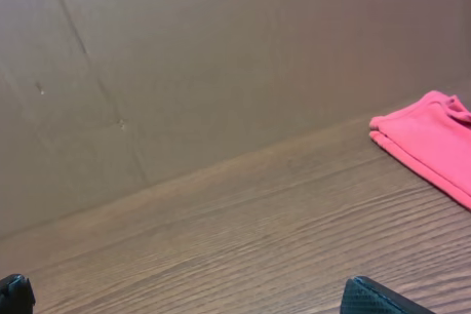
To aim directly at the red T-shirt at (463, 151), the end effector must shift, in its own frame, down.
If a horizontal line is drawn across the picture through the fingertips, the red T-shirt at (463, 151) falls above it.
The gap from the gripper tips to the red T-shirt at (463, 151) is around 42.6 cm.
